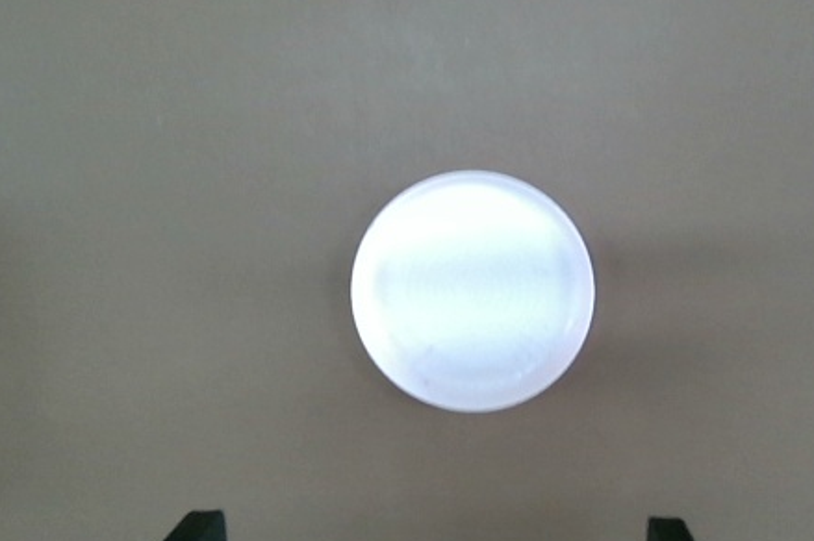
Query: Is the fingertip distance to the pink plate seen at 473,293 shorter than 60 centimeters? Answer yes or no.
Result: yes
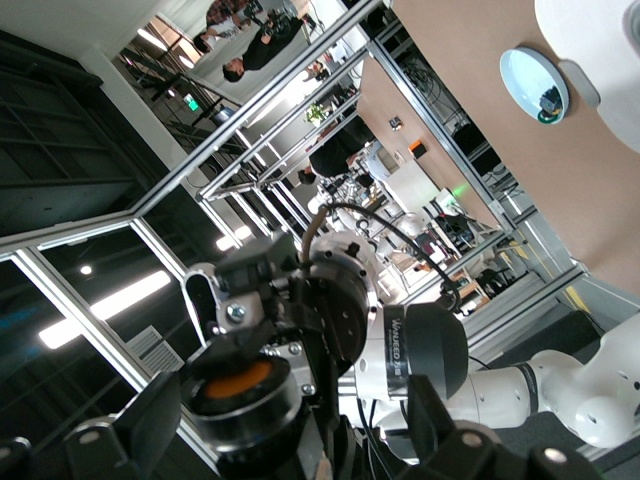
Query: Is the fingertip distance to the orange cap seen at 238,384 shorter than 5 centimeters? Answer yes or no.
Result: yes
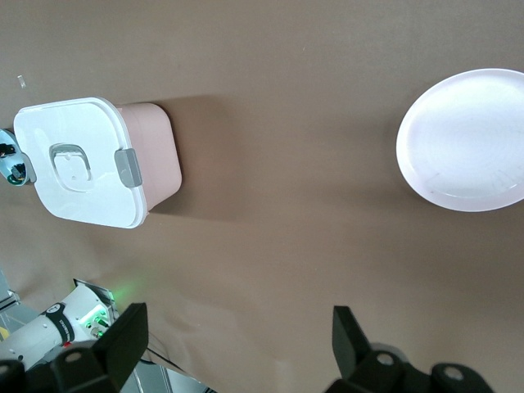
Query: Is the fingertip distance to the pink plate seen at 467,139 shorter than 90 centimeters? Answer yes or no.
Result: yes
